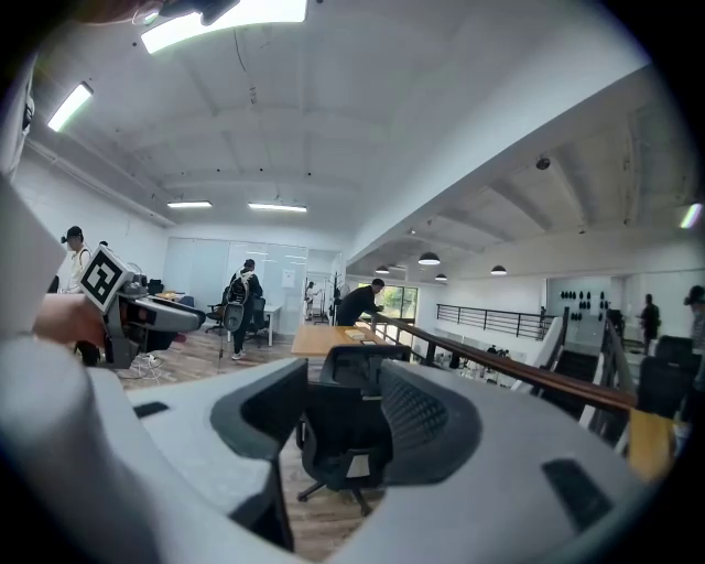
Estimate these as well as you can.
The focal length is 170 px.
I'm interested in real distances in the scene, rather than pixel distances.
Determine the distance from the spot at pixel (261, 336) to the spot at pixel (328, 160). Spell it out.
Four hundred thirteen centimetres.

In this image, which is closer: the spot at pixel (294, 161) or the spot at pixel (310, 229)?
The spot at pixel (294, 161).

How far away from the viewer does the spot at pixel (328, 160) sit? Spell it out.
Two hundred seventy-nine centimetres.

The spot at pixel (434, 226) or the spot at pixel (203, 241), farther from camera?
The spot at pixel (434, 226).

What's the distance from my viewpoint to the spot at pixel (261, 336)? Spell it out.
Three hundred sixty-four centimetres.

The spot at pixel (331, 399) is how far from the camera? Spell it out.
Forty-seven centimetres.

